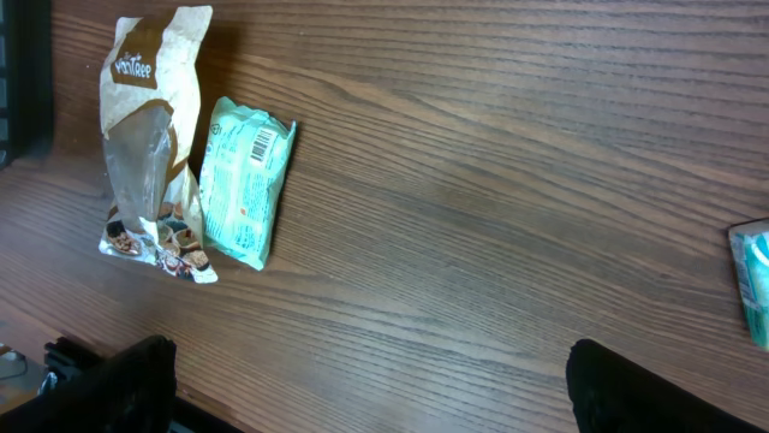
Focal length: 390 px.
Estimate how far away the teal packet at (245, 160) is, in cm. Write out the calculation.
True span ≈ 12.4 cm
Edge pixels: (225, 252), (256, 110)
Span in pixels = √((256 - 225)² + (252 - 110)²) = 145 px
Depth = focal length · true span / span in pixels = 390 · 12.4 / 145 = 33.4 cm
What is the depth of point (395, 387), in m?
0.337
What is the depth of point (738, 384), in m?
0.254
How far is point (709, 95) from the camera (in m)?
0.230
